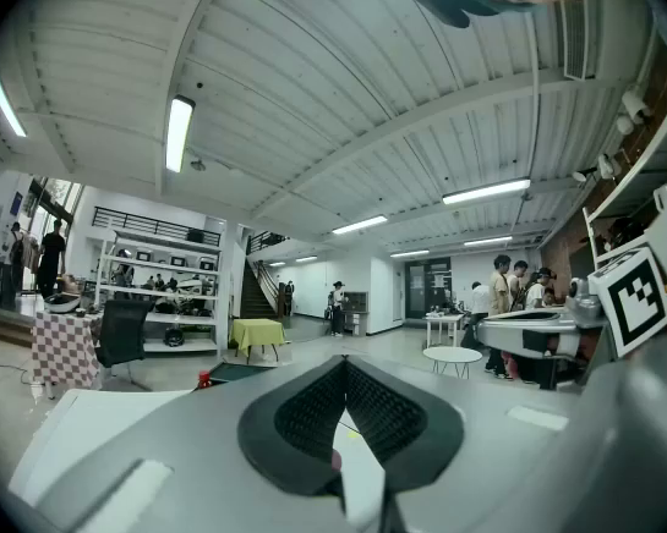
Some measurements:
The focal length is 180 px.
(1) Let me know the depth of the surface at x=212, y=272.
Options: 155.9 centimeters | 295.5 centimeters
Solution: 295.5 centimeters
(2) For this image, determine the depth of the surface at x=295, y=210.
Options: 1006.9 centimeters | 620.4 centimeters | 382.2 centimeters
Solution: 382.2 centimeters
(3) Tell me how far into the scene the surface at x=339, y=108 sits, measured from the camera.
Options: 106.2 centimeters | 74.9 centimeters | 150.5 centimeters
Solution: 150.5 centimeters
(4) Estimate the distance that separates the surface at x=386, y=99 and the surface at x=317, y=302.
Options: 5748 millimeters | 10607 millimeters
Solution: 5748 millimeters
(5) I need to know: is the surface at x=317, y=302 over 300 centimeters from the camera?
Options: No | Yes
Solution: Yes
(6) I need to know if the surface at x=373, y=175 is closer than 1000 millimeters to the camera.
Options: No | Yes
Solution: No
